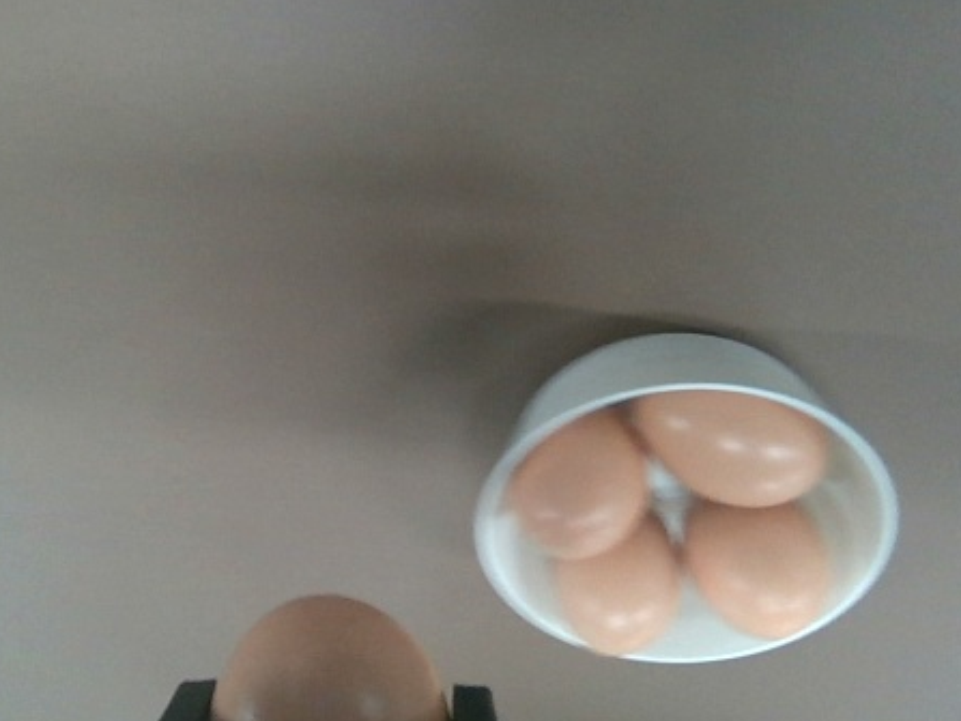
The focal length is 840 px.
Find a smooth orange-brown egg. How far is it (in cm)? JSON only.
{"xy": [759, 564], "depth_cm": 25.0}
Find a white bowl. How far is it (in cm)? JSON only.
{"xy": [850, 502], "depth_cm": 24.6}
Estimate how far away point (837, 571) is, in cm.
25.3
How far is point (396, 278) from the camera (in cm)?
26.1
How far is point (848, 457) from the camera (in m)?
0.23
